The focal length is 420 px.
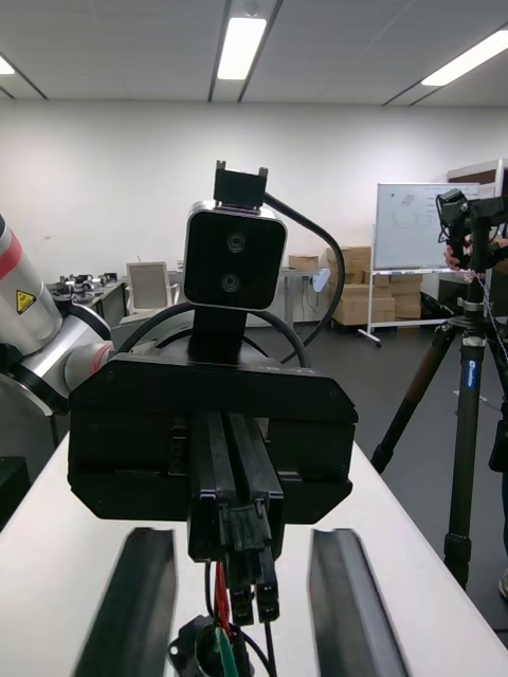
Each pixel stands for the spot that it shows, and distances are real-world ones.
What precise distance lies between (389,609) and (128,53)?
4227 mm

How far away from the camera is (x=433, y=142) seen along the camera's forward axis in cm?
475.2

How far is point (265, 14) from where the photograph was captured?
118.66 inches

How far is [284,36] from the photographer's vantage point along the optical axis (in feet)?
11.00

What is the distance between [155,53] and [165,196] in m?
1.36

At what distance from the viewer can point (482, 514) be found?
1854mm

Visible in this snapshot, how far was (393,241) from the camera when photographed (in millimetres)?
4362

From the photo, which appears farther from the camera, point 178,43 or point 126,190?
point 126,190

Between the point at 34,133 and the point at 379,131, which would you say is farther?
the point at 379,131

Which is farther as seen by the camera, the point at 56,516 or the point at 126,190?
the point at 126,190

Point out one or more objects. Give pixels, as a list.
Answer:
- wire harness (221, 598)

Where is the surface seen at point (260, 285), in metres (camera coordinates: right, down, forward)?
(0.006, -0.024, 0.180)

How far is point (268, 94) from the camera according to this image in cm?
438.3

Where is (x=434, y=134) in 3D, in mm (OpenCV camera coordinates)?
(2146, -2364, 4747)

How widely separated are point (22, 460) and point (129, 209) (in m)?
3.23

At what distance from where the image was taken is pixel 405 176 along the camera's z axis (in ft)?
15.63

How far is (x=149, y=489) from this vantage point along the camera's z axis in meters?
0.16

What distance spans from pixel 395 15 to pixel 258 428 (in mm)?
4040
